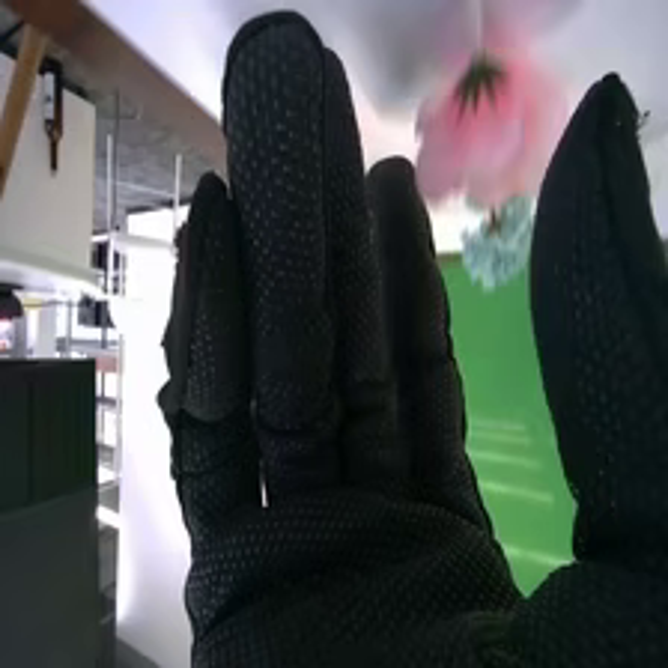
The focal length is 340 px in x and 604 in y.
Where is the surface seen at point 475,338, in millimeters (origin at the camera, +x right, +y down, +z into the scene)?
(477, 13, 1159)

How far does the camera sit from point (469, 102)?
4.26 inches

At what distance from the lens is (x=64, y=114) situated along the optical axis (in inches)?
68.85

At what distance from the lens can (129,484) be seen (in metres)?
3.185

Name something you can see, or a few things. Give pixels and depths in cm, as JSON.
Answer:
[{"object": "pink flower", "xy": [514, 138], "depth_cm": 10.2}]

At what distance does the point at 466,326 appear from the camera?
3.847 ft

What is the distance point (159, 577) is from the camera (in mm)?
3028

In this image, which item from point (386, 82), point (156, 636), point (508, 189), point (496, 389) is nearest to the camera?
point (508, 189)

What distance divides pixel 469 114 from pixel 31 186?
7.112 ft

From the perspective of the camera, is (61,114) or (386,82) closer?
(386,82)

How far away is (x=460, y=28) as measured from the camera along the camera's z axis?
11.0cm

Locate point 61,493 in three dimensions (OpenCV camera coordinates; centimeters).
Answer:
(-55.0, 18.1, 66.5)

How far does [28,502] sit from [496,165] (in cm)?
83.7

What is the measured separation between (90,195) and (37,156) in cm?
24.2

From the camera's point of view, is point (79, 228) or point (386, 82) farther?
point (79, 228)

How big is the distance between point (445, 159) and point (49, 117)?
224.9cm

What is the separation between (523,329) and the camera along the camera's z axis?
110.1 centimetres

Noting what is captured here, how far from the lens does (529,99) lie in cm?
10.3
